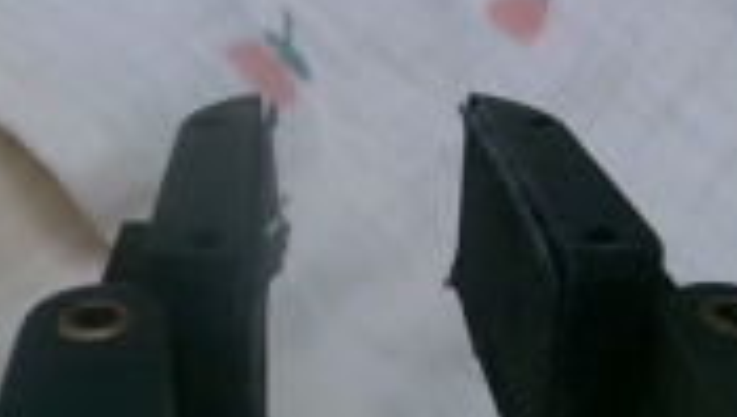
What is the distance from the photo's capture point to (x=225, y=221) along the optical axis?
0.264ft

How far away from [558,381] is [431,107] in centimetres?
13.1

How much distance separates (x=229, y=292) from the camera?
7.6cm

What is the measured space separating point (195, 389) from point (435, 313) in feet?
0.360

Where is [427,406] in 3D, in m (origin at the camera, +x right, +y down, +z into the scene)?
(0.010, 0.036, 0.173)

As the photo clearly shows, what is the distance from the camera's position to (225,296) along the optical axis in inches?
3.00

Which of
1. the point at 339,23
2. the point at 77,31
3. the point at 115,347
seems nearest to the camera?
the point at 115,347

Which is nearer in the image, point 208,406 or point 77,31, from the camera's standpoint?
point 208,406

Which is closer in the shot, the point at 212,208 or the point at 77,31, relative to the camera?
the point at 212,208

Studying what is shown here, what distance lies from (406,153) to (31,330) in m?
0.135

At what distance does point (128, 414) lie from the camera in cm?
6.2

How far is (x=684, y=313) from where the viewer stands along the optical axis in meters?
0.075

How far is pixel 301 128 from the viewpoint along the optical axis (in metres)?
0.192

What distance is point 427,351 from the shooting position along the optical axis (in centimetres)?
17.9

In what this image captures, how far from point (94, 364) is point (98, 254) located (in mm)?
102

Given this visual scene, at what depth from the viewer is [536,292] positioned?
3.25 inches

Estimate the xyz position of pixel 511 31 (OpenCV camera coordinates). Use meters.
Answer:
(0.035, -0.044, 0.226)

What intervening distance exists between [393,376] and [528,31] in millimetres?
98

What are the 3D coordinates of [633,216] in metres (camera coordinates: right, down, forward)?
(0.023, 0.001, 0.084)

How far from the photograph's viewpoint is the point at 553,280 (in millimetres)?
79

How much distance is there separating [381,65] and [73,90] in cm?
6.9

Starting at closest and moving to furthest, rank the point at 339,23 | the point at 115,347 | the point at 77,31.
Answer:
the point at 115,347 < the point at 77,31 < the point at 339,23

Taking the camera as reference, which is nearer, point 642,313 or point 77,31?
point 642,313
